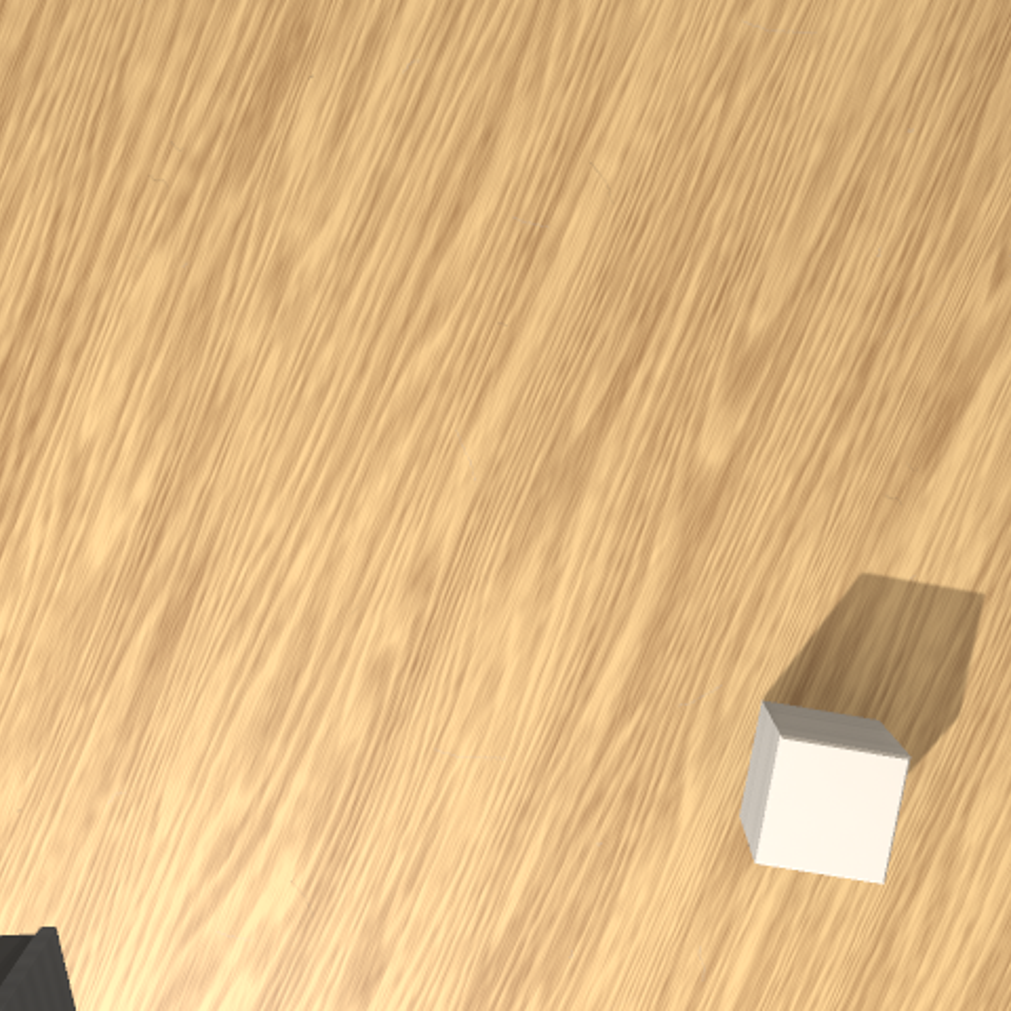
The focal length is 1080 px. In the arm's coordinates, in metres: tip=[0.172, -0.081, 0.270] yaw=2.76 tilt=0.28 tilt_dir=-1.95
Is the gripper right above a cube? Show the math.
Cube: pixel (822, 793)
Spot straight below the gripper: (609, 571)
Gap right in the picture ≈ 0.067 m
Gap up in the picture ≈ -0.066 m
Picture right, in the arm's axes = (cos(yaw), sin(yaw)) = (cos(2.76), sin(2.76)) = (-0.928, 0.372)
Picture up, in the arm's axes = (-sin(yaw), cos(yaw)) = (-0.372, -0.928)
Move = gap right × picture right + gap up × picture up = 0.067 × (-0.928, 0.372) + (-0.066) × (-0.372, -0.928) = (-0.038, 0.086) m
New position = tip + move = (0.172, -0.081) + (-0.038, 0.086) = (0.134, 0.005) m
Distance to move = √((-0.038)² + 0.086²) = 0.094 m
Lined up (within 0.02 m)? 0.094 ≥ 0.02, so no
